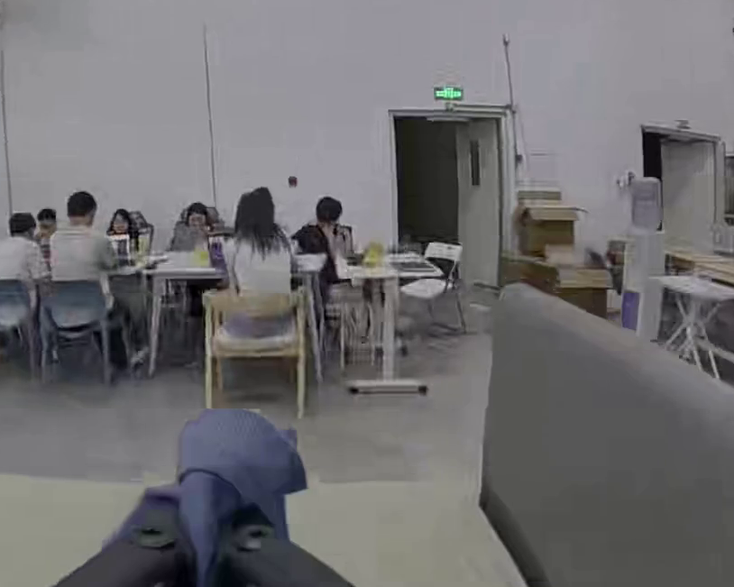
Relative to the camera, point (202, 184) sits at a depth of 5.5 m.
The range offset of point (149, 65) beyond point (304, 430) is 2.5 m.
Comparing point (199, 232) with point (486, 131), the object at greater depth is point (486, 131).
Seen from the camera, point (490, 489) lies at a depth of 1.2 m.
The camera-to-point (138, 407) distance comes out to 2.8 m.
